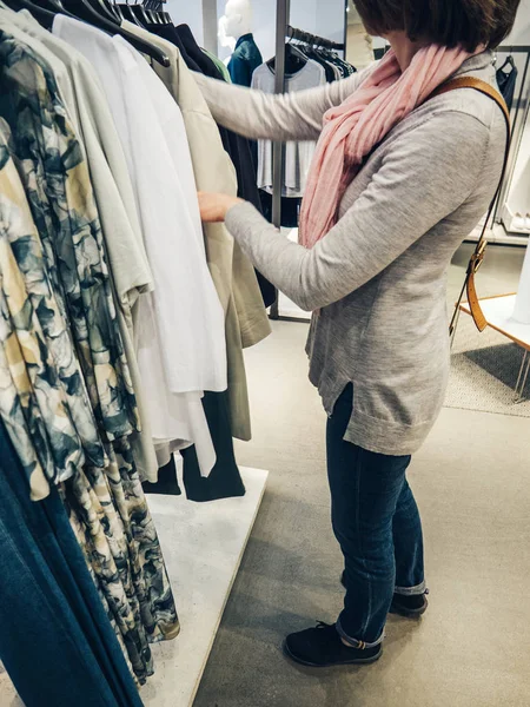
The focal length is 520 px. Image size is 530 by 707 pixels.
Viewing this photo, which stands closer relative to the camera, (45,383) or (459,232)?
(45,383)

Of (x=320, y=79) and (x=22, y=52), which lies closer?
(x=22, y=52)

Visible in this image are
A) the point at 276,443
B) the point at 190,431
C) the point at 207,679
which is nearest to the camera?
the point at 190,431

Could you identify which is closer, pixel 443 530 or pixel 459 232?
pixel 459 232

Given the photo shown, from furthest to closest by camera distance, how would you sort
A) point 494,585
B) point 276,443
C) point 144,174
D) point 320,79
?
point 320,79 > point 276,443 > point 494,585 > point 144,174

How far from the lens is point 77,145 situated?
2.12 feet

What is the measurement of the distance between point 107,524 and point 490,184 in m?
0.83

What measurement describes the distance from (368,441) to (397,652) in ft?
2.64

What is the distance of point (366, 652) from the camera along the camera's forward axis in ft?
4.33

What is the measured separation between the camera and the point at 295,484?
6.42 feet

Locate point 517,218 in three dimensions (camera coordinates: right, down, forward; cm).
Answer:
(227, -121, 464)

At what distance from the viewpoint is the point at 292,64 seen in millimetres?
2961

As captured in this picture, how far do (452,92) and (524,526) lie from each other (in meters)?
1.57

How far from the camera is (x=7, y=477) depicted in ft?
2.27

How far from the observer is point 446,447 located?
7.07 feet

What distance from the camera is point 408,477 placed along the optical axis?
1980 millimetres

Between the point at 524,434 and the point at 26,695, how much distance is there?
2061 millimetres

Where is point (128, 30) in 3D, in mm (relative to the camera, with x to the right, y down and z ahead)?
(-220, -524, 836)

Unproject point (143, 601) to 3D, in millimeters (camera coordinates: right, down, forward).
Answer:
(-264, 537, 1117)

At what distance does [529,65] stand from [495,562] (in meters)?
4.34

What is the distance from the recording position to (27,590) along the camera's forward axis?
29.6 inches

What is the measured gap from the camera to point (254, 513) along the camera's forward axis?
5.59 feet

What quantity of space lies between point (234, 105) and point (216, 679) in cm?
138
